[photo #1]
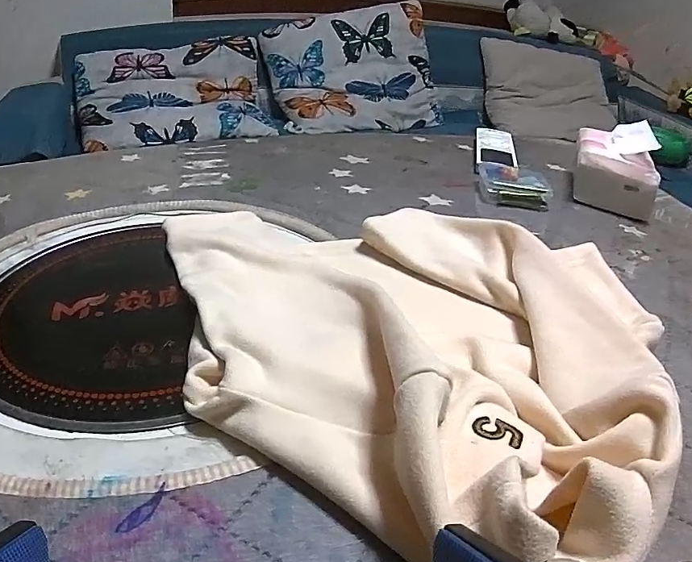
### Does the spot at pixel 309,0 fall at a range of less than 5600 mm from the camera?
Yep

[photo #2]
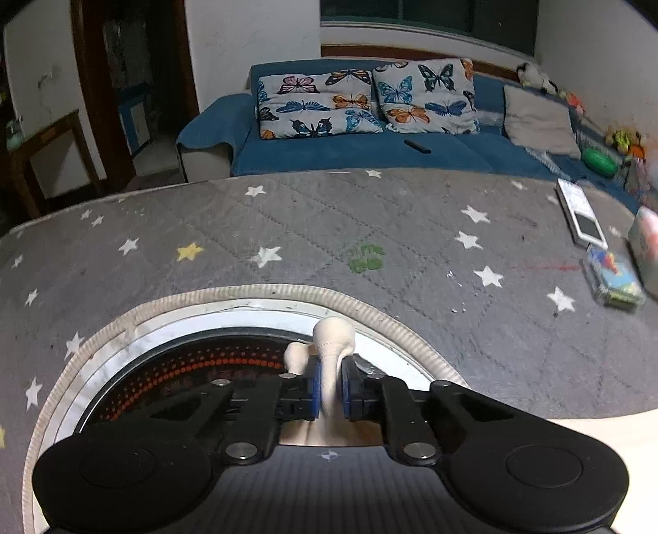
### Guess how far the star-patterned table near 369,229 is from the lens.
Its depth is about 261 mm.

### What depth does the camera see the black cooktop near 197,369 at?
Roughly 173 mm from the viewpoint.

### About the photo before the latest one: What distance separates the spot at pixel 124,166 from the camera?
Maybe 580 mm.

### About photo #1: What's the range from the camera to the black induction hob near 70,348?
Its depth is about 306 mm.

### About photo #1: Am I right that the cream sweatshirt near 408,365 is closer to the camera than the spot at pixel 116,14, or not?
Yep

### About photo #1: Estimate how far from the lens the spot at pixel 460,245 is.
It's about 410 mm away.

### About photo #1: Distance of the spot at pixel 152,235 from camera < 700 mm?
Yep

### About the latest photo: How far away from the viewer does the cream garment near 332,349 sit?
Depth: 138 mm.

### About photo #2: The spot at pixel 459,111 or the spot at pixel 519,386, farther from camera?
The spot at pixel 459,111, it's more distant.

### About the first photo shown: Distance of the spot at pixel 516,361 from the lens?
Its depth is about 293 mm.

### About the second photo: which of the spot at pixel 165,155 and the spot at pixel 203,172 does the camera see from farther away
The spot at pixel 165,155 is further away.

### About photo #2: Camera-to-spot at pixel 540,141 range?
That's 1466 mm.

